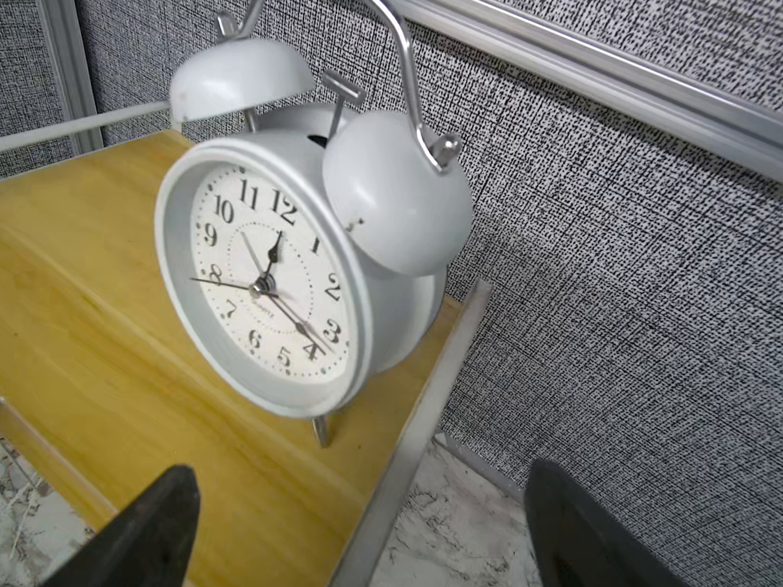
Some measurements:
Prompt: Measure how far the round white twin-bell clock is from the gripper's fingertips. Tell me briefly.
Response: Around 6.9 cm, I'd say.

